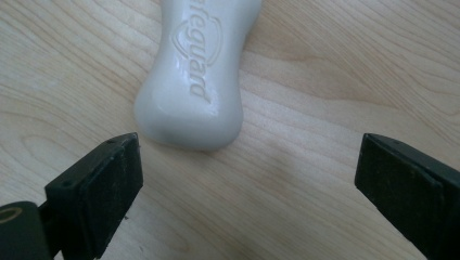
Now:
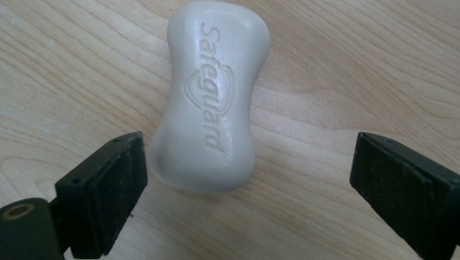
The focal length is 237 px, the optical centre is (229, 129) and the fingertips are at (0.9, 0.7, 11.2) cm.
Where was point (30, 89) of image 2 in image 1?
[22, 45]
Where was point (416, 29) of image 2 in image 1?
[410, 4]
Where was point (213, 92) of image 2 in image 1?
[200, 42]
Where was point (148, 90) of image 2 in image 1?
[138, 51]
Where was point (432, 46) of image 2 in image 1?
[427, 20]
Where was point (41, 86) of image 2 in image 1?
[33, 42]
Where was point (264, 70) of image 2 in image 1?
[255, 38]
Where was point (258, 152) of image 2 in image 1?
[248, 116]
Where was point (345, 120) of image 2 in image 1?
[338, 90]
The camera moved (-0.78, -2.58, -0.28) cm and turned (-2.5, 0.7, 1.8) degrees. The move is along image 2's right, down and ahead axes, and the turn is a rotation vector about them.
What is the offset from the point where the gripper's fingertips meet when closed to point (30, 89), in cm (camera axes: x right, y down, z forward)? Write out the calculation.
Same point in image 1: (22, 45)
Lens distortion: small
Corrected for the turn = (22, 45) rotated by (2.5, -0.7, -1.8) degrees = (11, 39)
Shift in y = 39 - 89 = -50 px
Pixels from centre = 39 - 129 = -90 px
Depth = (focal length * move down - pixels from centre * move ahead) / shift = (237 * (-2.58) - (-90) * (-0.28)) / (-50) = (-611.46 - 25.2) / (-50) = -636.66 / (-50) = 12.7 cm
Right of the camera = (x - centre x) * depth / focal length = (30 - 229) * 12.7 / 237 = -10.7 cm
Down from the camera = (y - centre y) * depth / focal length = (89 - 129) * 12.7 / 237 = -2.1 cm
Offset = (right, down, depth) - fingertips = (-10.7, -2.1, 12.7) - (0.9, 0.7, 11.2) = (-11.6, -2.8, 1.5) cm
Between the fingers? no
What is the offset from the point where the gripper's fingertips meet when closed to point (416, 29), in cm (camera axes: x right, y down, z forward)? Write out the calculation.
Same point in image 1: (410, 4)
Lens distortion: small
Corrected for the turn = (410, 4) rotated by (2.5, -0.7, -1.8) degrees = (406, -14)
Shift in y = -14 - 29 = -43 px
Pixels from centre = -14 - 129 = -143 px
Depth = (focal length * move down - pixels from centre * move ahead) / shift = (237 * (-2.58) - (-143) * (-0.28)) / (-43) = (-611.46 - 40.04) / (-43) = -651.5 / (-43) = 15.2 cm
Right of the camera: about 12.1 cm
Down from the camera: about -6.5 cm
Offset = (right, down, depth) - fingertips = (12.1, -6.5, 15.2) - (0.9, 0.7, 11.2) = (11.2, -7.2, 4.0) cm
Between the fingers? no
